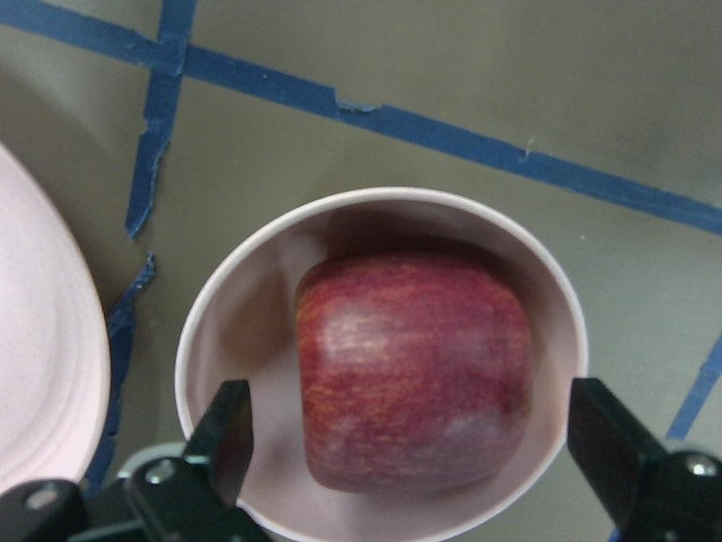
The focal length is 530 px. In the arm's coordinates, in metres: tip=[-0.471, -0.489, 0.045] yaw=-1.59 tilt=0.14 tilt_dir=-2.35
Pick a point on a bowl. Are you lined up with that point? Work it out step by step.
Bowl: pixel (237, 335)
Going straight down, the gripper lands at: (408, 397)
Error right in the image ≈ -0.052 m
Error up in the image ≈ 0.014 m
Image right, in the arm's axes = (cos(yaw), sin(yaw)) = (cos(-1.59), sin(-1.59)) = (-0.019, -1.000)
Image up, in the arm's axes = (-sin(yaw), cos(yaw)) = (1.000, -0.019)
Move = error right × image right + error up × image up = -0.052 × (-0.019, -1.000) + 0.014 × (1.000, -0.019) = (0.015, 0.052) m
Goal = tip + move = (-0.471, -0.489) + (0.015, 0.052) = (-0.456, -0.437) m
Length of the move = √(0.015² + 0.052²) = 0.054 m
Lined up (within 0.02 m)? 0.054 ≥ 0.02, so no
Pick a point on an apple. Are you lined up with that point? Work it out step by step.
Apple: pixel (414, 339)
Going straight down, the gripper lands at: (408, 397)
Error right in the image ≈ -0.001 m
Error up in the image ≈ 0.028 m
Image right, in the arm's axes = (cos(yaw), sin(yaw)) = (cos(-1.59), sin(-1.59)) = (-0.019, -1.000)
Image up, in the arm's axes = (-sin(yaw), cos(yaw)) = (1.000, -0.019)
Move = error right × image right + error up × image up = -0.001 × (-0.019, -1.000) + 0.028 × (1.000, -0.019) = (0.028, 0.000) m
Goal = tip + move = (-0.471, -0.489) + (0.028, 0.000) = (-0.443, -0.489) m
Length of the move = √(0.028² + 0.000²) = 0.028 m
Lined up (within 0.02 m)? 0.028 ≥ 0.02, so no
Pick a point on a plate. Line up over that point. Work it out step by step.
Plate: pixel (53, 338)
Going straight down, the gripper lands at: (408, 397)
Error right in the image ≈ -0.122 m
Error up in the image ≈ 0.007 m
Image right, in the arm's axes = (cos(yaw), sin(yaw)) = (cos(-1.59), sin(-1.59)) = (-0.019, -1.000)
Image up, in the arm's axes = (-sin(yaw), cos(yaw)) = (1.000, -0.019)
Move = error right × image right + error up × image up = -0.122 × (-0.019, -1.000) + 0.007 × (1.000, -0.019) = (0.009, 0.122) m
Goal = tip + move = (-0.471, -0.489) + (0.009, 0.122) = (-0.462, -0.367) m
Length of the move = √(0.009² + 0.122²) = 0.122 m
Already lined up (within 0.02 m)? 0.122 ≥ 0.02, so no
